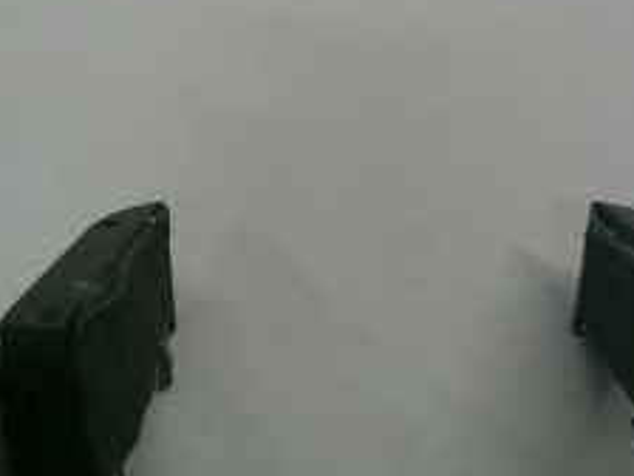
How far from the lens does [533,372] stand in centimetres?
10.9

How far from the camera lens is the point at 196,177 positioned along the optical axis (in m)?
0.126

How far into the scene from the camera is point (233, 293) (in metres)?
0.115

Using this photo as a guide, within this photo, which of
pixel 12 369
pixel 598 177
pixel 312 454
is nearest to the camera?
pixel 12 369

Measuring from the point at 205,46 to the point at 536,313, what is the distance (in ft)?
0.302

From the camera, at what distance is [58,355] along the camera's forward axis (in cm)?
6.1

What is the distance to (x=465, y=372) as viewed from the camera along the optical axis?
0.109 m

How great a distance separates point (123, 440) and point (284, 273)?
0.165 feet

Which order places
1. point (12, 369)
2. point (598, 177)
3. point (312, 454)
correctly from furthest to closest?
point (598, 177) > point (312, 454) > point (12, 369)

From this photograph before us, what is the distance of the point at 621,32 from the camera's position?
5.55 inches

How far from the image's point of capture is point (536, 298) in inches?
4.52

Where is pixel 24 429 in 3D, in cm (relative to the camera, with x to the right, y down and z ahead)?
(-3.0, 1.9, 6.3)

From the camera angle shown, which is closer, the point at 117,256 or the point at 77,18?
the point at 117,256

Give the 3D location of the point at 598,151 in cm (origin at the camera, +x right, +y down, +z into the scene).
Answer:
(5.9, -1.8, 12.7)

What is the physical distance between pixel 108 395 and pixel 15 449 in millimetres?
10

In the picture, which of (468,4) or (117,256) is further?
(468,4)

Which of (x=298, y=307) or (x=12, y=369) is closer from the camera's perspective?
(x=12, y=369)

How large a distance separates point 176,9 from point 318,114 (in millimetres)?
46

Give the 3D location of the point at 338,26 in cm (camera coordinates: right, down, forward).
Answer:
(0.5, -5.0, 14.3)

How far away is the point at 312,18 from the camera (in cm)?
14.4

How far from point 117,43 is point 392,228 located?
3.04 inches

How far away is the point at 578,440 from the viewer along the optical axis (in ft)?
0.343
